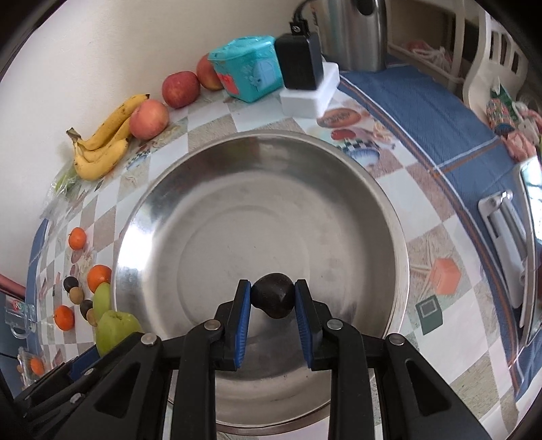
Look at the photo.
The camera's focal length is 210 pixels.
pixel <429, 319> distance to camera: 10.4 centimetres
estimated depth of pixel <278, 334>: 13.0 centimetres
camera depth of the dark fruit at pixel <273, 300>: 10.9 centimetres
sensor-to-pixel <136, 176> distance: 24.5 centimetres
